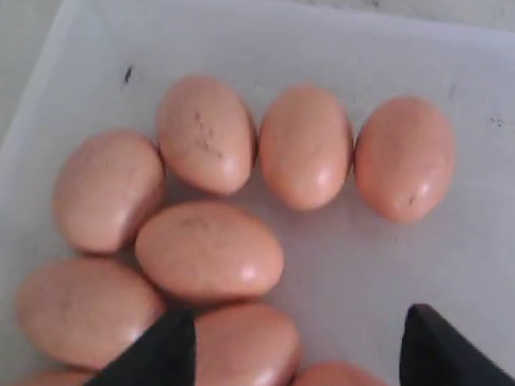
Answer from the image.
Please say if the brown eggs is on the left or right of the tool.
left
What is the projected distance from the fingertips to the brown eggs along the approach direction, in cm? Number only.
7.6
